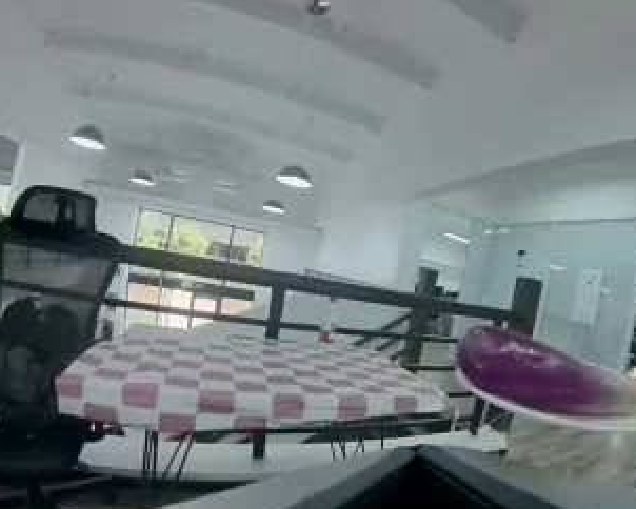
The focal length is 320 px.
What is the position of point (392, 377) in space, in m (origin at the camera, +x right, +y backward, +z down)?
(0.267, -1.110, 0.462)

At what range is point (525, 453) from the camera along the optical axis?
5.846 ft

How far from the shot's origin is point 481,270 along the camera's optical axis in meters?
5.095

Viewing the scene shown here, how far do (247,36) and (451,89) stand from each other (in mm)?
2794

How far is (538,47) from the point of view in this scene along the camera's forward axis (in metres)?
2.275

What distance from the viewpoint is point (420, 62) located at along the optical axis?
383.9 cm

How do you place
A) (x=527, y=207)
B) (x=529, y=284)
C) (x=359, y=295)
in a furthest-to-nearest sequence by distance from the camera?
(x=527, y=207) → (x=529, y=284) → (x=359, y=295)

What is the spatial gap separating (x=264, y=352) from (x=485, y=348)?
113.2cm

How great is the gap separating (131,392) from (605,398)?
2.962 ft

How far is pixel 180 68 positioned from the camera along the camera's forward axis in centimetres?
473.0

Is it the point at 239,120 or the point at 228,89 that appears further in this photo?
the point at 239,120

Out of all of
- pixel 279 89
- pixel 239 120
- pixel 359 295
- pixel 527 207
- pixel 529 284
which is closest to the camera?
pixel 359 295

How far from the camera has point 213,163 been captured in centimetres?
709.6

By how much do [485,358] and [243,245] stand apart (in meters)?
7.341

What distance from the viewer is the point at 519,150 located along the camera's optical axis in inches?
92.03

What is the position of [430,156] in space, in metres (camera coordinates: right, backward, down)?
(1.329, -3.715, -1.240)

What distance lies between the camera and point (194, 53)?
4.672 m

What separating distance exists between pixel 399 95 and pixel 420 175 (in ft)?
5.305

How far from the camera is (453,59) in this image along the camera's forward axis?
11.636 ft

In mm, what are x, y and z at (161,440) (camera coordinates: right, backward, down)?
(-863, -1489, 922)

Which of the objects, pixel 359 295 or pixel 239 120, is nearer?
pixel 359 295

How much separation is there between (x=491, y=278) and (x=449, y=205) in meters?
1.509
